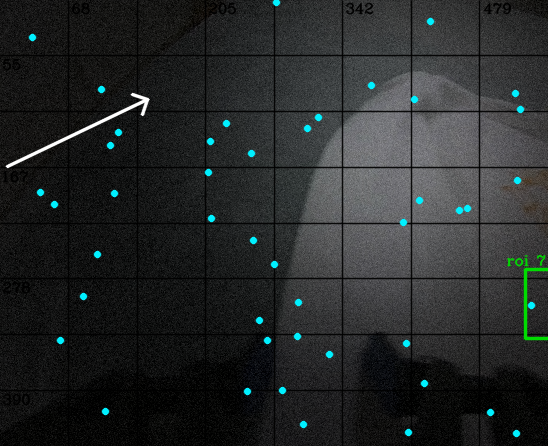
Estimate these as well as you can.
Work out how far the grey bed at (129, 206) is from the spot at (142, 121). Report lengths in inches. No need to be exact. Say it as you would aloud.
five inches
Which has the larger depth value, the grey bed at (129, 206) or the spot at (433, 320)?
the grey bed at (129, 206)
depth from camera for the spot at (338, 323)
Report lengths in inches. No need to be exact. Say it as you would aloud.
six inches
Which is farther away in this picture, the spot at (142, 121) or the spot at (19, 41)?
the spot at (19, 41)
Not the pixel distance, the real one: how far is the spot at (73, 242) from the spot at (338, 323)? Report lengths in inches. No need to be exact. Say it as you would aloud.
six inches
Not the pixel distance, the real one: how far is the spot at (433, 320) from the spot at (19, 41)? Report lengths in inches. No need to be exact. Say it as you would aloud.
forty-six inches
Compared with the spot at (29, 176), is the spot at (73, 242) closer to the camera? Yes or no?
yes
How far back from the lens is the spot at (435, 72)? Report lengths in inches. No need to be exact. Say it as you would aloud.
seventeen inches
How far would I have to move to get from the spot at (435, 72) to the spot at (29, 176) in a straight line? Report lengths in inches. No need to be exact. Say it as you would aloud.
forty-one inches
